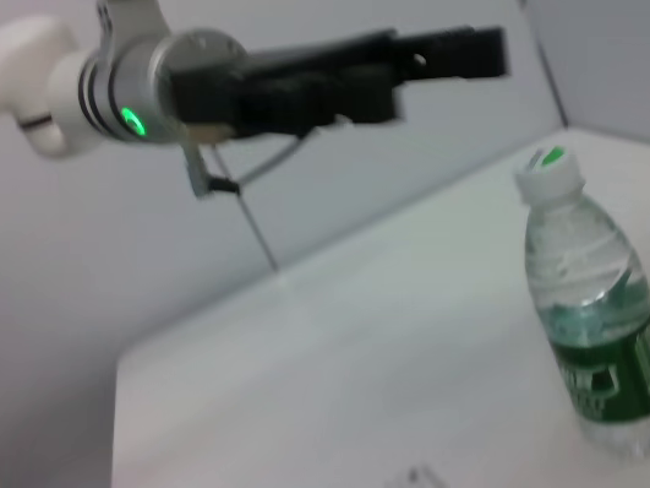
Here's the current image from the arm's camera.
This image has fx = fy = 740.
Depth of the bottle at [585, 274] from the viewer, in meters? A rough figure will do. 0.37 meters
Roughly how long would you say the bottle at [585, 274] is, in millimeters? 180 millimeters
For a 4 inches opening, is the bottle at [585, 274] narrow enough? yep
